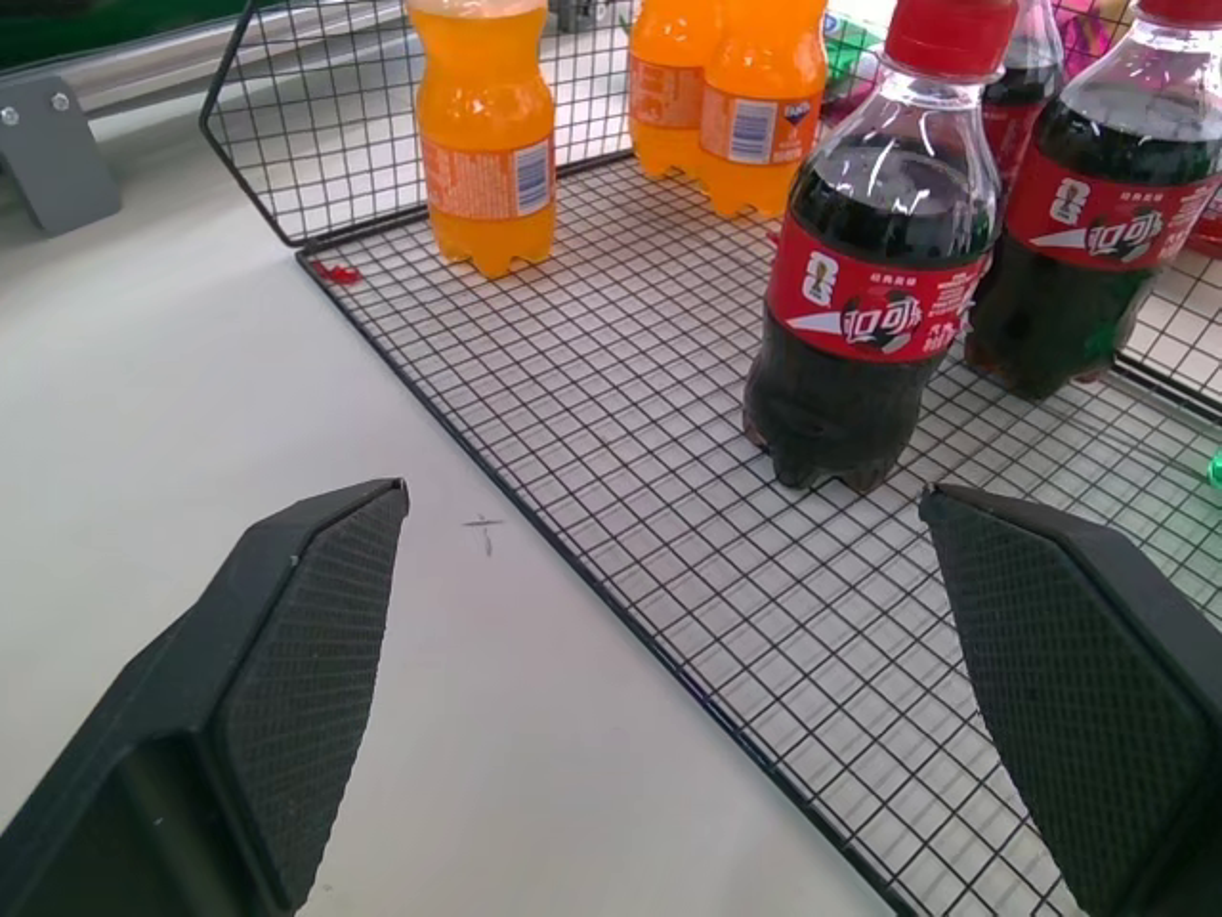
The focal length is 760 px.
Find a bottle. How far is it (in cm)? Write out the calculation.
Position in the image: (888, 234)
Edge pixels: (788, 215), (984, 264)
Apparent size = sqrt((984 - 788)^2 + (264 - 215)^2) = 202 px
Actual size ≈ 5.7 cm
Distance = focal length * actual size / apparent size = 760 * 5.7 / 202 = 21.4 cm
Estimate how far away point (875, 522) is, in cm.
27.0
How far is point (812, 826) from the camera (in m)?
0.196
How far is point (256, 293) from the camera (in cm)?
35.6
